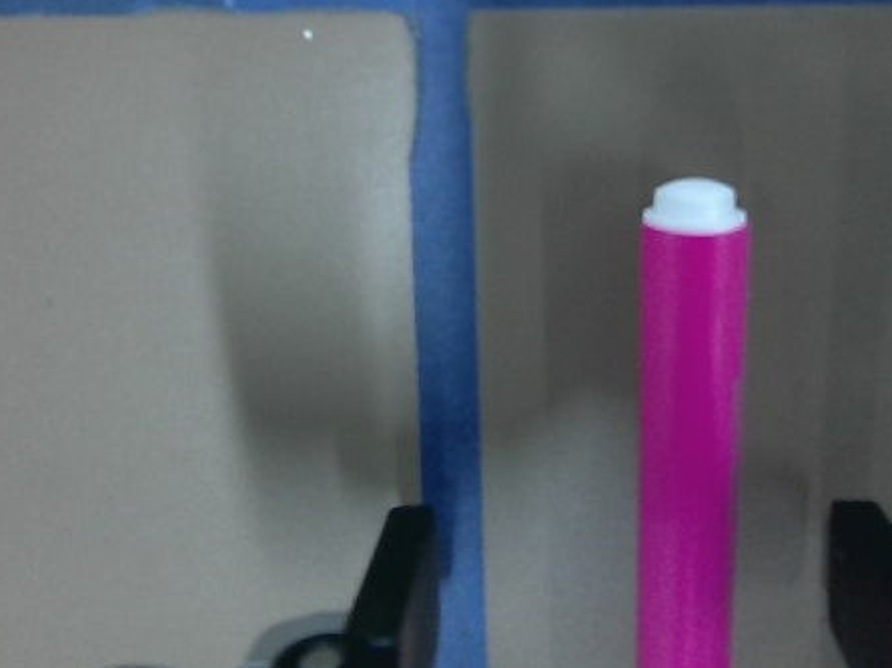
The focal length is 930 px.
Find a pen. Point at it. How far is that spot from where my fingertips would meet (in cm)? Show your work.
Where the fingertips would meet: pixel (630, 548), depth ~ 16.0 cm
Pen: pixel (694, 432), depth ~ 14.3 cm
Forward = object depth - fingertip depth = 14.3 - 16.0 = -1.7 cm
Right of the fingertips ~ 0.8 cm
Down from the fingertips ~ -2.4 cm
Distance = sqrt(forward**2 + right**2 + down**2) = sqrt((-1.7)**2 + 0.8**2 + (-2.4)**2) = 3.0 cm
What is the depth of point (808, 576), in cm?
15.6
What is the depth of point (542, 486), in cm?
15.4
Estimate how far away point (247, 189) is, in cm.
14.6
